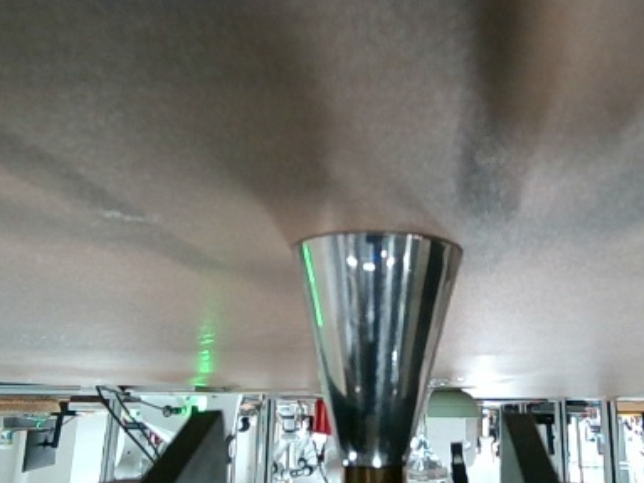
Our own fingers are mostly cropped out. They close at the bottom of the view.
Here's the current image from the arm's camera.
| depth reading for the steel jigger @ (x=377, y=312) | 138 millimeters |
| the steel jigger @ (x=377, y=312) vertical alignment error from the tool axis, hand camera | Up: 45 millimeters |
